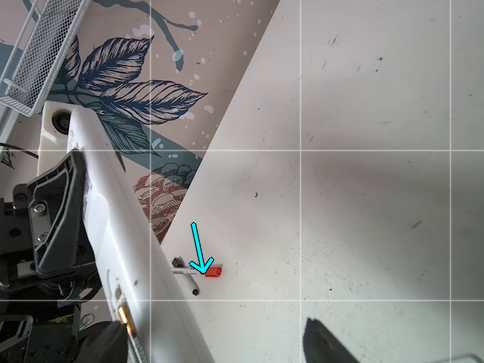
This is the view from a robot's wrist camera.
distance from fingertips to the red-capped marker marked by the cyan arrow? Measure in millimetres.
Looks like 294 mm.
